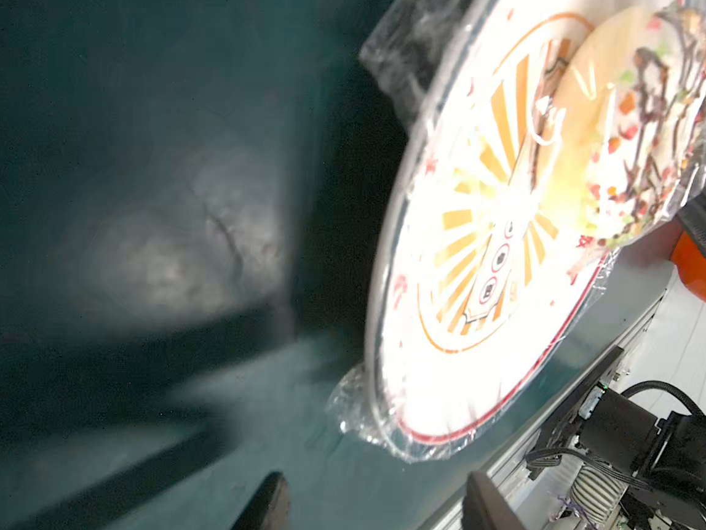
depth at the surface at 634,154: 11 centimeters.
the surface at 569,198 to the surface at 190,414 straight line: 12 centimeters.
camera range to the surface at 657,54: 11 centimeters.
the surface at 190,414/the surface at 687,100 closer to camera: The surface at 190,414.
the surface at 676,519 z distance from camera: 34 centimeters.
the surface at 569,198 range from camera: 12 centimeters.
